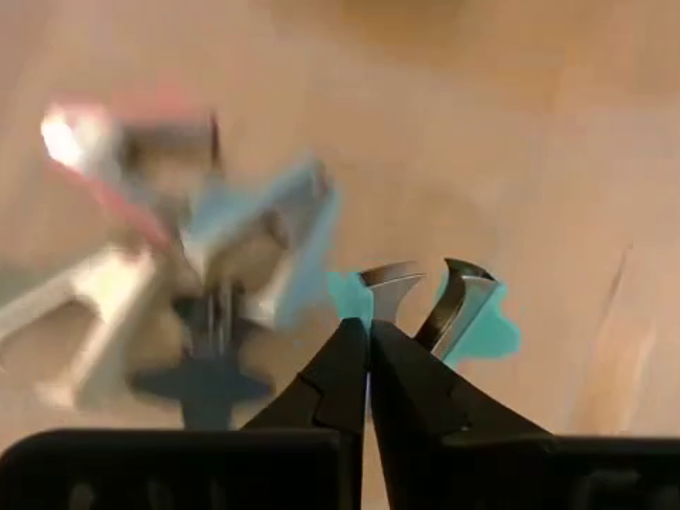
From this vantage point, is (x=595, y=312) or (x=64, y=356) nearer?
(x=64, y=356)

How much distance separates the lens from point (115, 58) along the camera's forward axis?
0.540ft

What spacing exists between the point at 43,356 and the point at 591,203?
220 mm

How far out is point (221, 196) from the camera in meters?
0.166

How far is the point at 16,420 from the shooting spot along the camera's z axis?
15.1 centimetres

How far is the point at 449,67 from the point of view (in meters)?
0.188

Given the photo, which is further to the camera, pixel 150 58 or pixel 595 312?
pixel 595 312

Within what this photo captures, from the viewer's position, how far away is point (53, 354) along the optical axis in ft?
0.506

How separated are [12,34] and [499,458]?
0.662ft

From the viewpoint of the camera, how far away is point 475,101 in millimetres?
189

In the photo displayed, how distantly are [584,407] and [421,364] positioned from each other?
5.65 inches

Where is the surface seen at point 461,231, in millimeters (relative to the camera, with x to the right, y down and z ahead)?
(48, -9, 184)

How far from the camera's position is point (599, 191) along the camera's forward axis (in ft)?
0.644

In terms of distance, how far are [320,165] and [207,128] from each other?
0.145 ft

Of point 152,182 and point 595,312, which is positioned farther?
point 595,312

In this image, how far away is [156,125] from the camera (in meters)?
0.165

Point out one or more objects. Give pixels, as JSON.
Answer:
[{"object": "teal staple remover", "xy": [465, 315]}]

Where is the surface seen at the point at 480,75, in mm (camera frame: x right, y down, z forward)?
(57, -73, 190)
